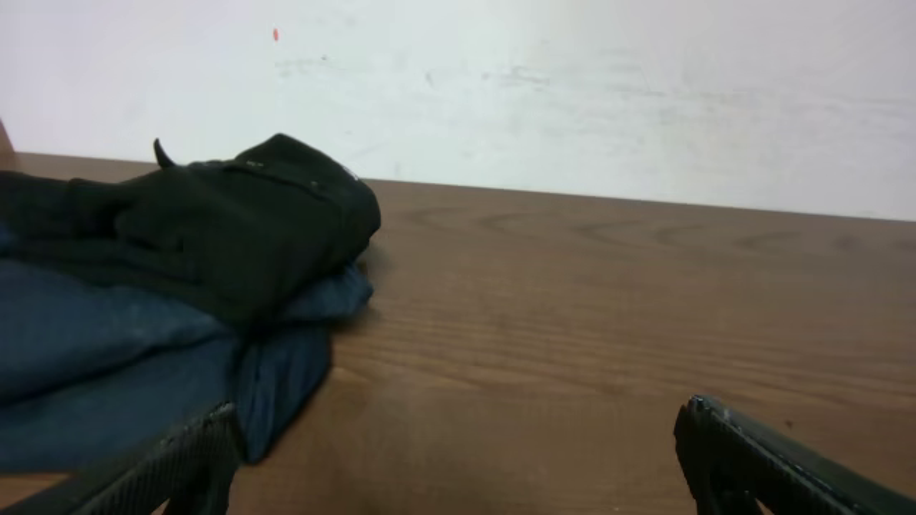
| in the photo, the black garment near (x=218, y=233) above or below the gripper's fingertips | above |
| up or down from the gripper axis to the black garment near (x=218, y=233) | down |
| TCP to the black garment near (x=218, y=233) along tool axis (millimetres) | 167 |
